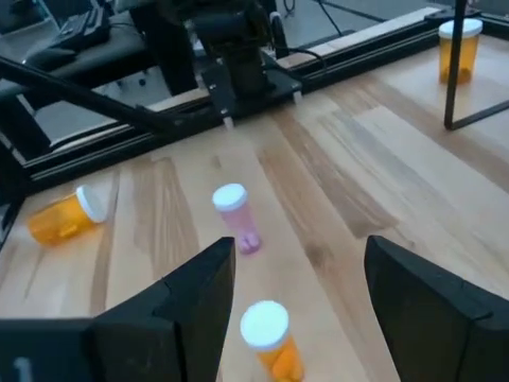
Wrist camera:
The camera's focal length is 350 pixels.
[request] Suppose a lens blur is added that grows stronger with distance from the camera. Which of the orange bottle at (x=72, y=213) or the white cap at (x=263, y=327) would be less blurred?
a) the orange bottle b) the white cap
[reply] b
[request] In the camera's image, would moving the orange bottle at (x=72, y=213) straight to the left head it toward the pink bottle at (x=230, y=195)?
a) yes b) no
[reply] b
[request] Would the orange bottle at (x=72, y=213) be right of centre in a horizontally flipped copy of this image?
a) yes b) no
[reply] a
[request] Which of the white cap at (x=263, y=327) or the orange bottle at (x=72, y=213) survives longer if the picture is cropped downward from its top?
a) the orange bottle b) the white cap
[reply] b
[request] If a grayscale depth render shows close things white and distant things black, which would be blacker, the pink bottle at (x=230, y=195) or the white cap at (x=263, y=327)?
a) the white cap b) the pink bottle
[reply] b
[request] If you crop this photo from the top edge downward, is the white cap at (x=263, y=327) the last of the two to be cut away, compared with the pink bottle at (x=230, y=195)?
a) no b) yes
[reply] b
